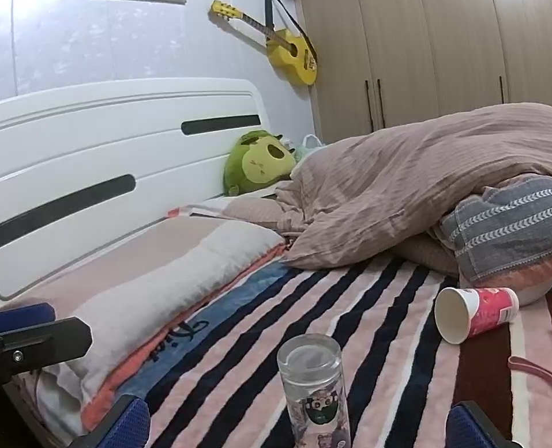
Is it the spot at pixel [471, 271] or the spot at pixel [45, 48] that's closer to the camera? the spot at pixel [471, 271]
Distance from the spot at pixel [161, 110] to the spot at pixel [221, 18] (millimeters)? approx. 805 millimeters
I need to know: is the spot at pixel [395, 164] nearer the camera than the spot at pixel [221, 18] is? Write 1 for yes and 0 for no. 1
How far from the spot at pixel [205, 217] is the spot at pixel [513, 227] (millimeters)? approx. 801 millimeters
